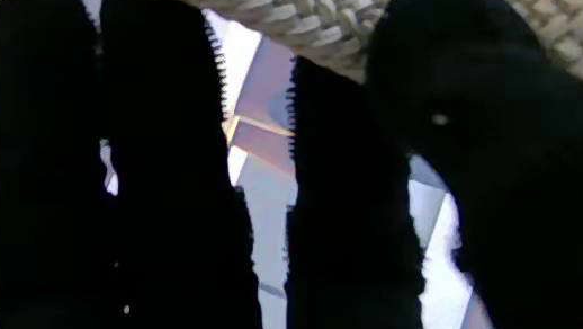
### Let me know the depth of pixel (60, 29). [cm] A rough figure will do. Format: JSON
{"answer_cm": 9}

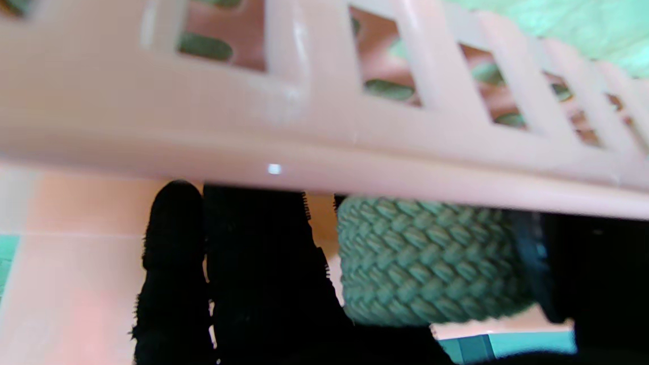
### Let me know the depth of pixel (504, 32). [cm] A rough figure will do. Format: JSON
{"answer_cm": 8}

